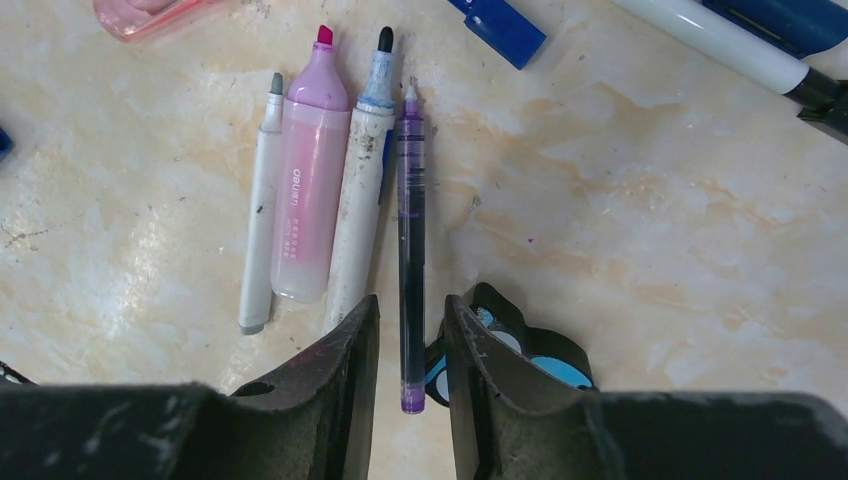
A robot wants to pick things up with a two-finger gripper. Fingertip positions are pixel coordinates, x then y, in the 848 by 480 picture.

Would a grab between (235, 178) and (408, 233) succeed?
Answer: Yes

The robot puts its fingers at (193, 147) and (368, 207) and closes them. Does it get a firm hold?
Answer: No

